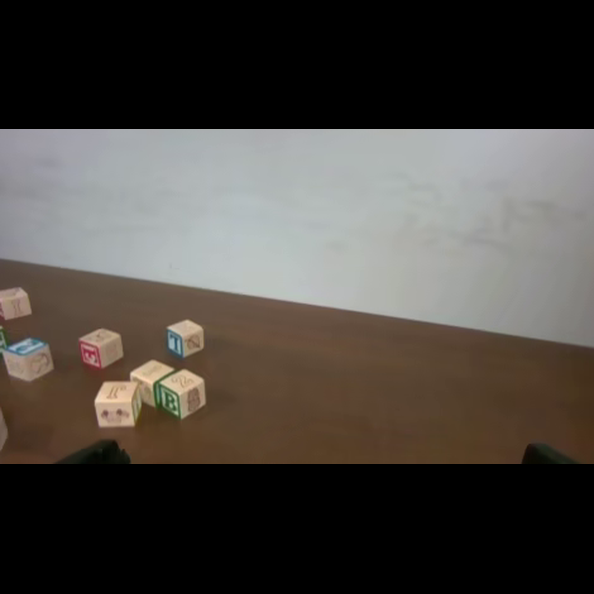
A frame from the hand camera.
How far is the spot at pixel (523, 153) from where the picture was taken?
509 millimetres
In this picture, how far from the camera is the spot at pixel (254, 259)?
649 millimetres
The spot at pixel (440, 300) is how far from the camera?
606 millimetres
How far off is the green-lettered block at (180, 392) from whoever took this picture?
381 millimetres
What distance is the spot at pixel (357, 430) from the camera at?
389 millimetres
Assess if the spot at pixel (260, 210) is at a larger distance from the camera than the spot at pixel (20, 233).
No
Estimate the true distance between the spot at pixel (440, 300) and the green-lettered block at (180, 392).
402 millimetres
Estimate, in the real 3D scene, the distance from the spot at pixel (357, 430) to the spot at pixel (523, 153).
406 millimetres
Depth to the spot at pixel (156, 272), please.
697 millimetres
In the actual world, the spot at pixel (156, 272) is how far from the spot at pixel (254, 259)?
175 millimetres
